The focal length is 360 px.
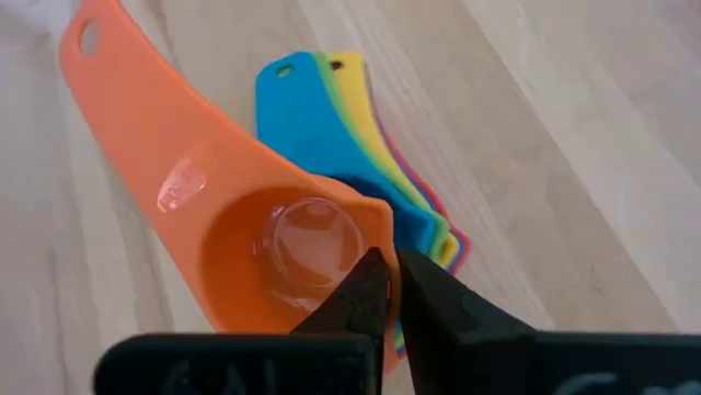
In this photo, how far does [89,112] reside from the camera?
102 millimetres

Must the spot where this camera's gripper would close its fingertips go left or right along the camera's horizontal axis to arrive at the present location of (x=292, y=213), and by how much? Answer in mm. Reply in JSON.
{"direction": "left", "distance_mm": 30}

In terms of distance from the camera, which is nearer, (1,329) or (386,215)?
(386,215)

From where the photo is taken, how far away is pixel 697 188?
17.2 cm

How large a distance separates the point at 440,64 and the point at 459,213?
0.091 m

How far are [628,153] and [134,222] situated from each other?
11.25 inches

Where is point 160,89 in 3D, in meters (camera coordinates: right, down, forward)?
(-0.051, -0.029, 0.094)

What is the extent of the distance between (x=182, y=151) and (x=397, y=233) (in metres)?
0.072

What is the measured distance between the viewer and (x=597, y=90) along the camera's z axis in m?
0.191

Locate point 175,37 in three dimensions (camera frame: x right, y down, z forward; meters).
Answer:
(-0.126, -0.116, 0.253)

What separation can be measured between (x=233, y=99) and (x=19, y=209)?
16.7 cm

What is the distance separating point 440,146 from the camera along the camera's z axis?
0.199 meters

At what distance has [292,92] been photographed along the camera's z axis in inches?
5.92

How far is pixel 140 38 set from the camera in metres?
0.095

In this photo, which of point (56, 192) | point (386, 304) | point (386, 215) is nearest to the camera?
point (386, 304)

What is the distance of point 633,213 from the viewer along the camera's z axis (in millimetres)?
174

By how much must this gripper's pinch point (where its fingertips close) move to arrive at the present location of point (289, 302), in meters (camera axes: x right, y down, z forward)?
(-0.031, 0.016, 0.009)

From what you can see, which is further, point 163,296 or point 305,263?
point 163,296

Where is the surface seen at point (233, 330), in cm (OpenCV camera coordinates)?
(-3.5, 3.9, 10.6)

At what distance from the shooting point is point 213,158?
93 mm

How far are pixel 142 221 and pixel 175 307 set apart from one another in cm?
6.0

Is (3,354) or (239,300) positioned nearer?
(239,300)

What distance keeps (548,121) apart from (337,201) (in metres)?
0.150

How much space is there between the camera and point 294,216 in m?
0.116

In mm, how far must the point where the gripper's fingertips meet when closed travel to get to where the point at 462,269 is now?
87

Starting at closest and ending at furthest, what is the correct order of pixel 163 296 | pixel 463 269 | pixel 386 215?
1. pixel 386 215
2. pixel 463 269
3. pixel 163 296

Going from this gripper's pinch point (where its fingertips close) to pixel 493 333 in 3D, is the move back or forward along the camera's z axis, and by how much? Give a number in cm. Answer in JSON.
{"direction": "back", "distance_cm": 5.2}
